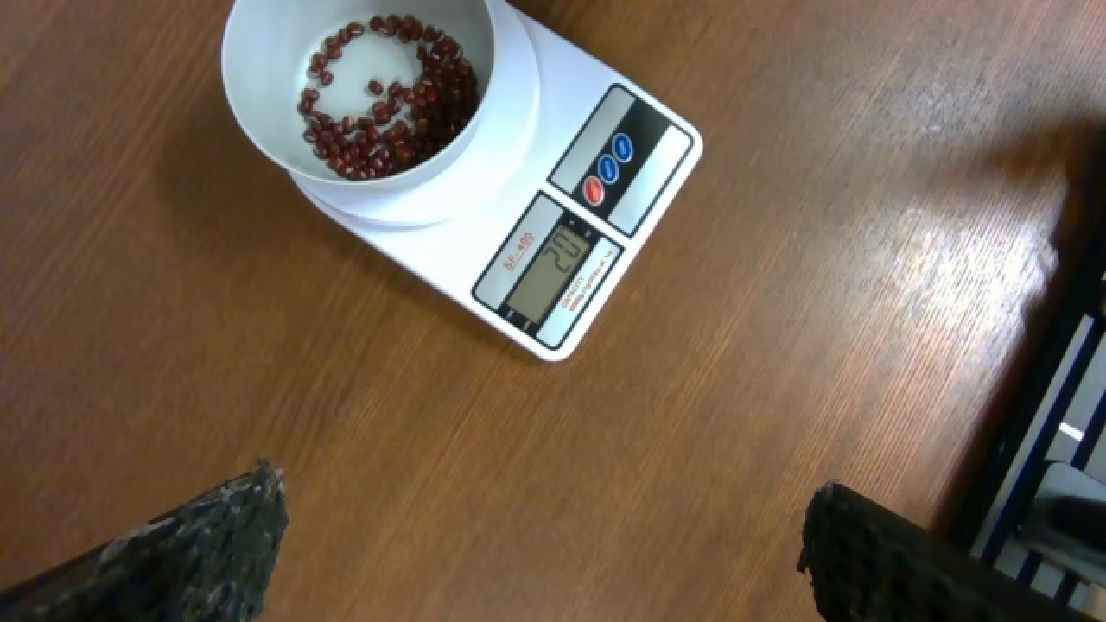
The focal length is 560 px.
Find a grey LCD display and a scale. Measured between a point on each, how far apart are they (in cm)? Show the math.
Grey LCD display: at (562, 253), depth ~ 29.9 cm
Scale: at (521, 232), depth ~ 29.7 cm
Gap across the image ~ 2.4 cm
Depth gap = 29.9 - 29.7 = 0.2 cm
Total distance = sqrt(gap across the image**2 + depth gap**2) = sqrt(2.4**2 + 0.2**2) = 2.4 cm
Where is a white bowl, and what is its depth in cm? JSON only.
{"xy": [279, 28], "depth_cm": 26.2}
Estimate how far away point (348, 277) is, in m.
0.316
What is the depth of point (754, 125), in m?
0.327
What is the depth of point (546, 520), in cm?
30.2
